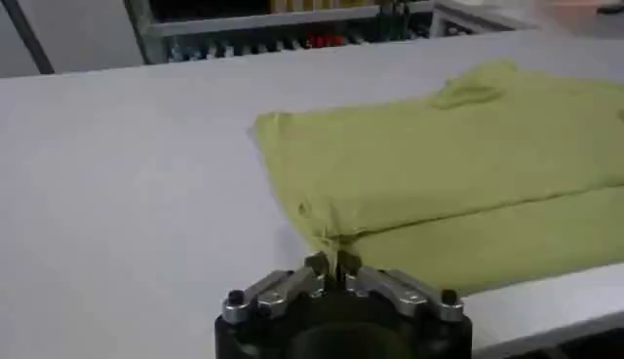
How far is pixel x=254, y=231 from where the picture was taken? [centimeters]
27.0 centimeters
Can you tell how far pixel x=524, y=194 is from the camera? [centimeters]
28.9 centimeters
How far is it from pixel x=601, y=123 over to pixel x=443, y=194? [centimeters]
25.3 centimeters
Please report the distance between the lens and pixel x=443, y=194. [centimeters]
29.1 centimeters
